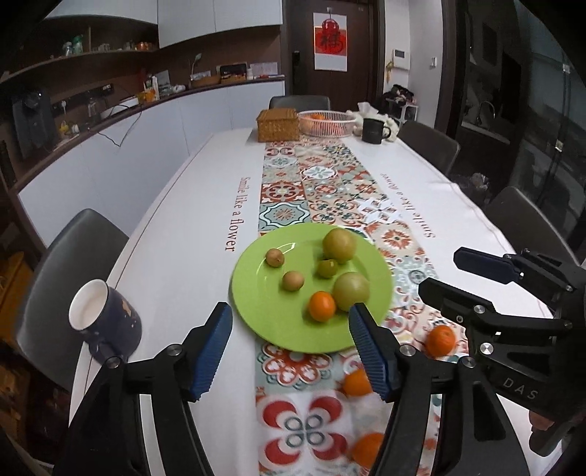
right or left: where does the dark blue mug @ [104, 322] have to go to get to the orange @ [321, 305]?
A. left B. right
B
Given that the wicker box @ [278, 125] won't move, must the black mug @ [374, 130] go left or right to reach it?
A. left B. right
A
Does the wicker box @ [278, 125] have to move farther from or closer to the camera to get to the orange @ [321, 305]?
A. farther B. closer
B
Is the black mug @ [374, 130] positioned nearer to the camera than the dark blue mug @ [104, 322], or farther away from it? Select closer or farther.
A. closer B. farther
B
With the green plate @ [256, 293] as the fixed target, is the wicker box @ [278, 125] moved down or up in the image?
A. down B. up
A
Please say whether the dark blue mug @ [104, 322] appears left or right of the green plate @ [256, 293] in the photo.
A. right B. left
B
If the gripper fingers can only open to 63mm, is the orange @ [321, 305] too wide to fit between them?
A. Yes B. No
B
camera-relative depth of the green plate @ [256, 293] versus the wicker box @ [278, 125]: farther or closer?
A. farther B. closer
B
